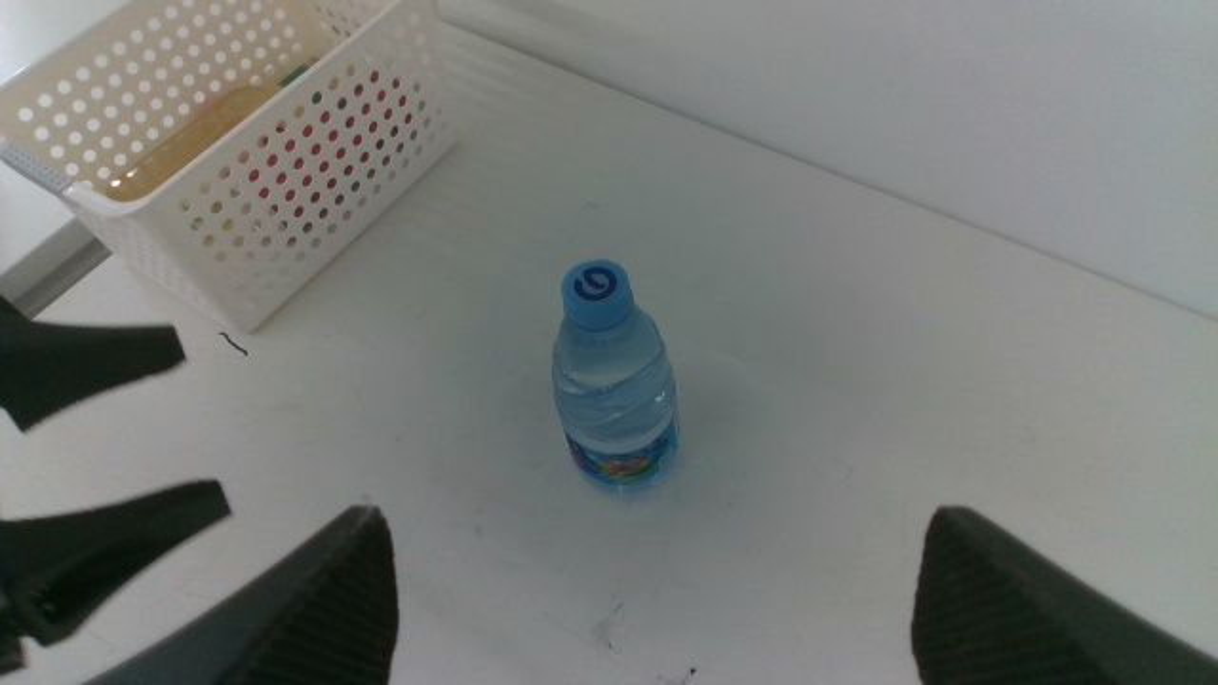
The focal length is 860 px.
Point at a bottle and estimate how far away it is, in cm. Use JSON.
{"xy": [615, 381], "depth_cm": 40.9}
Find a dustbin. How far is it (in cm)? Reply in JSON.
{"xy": [248, 151], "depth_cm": 51.1}
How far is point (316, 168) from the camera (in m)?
0.57
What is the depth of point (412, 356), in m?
0.58
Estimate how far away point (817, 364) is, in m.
0.56
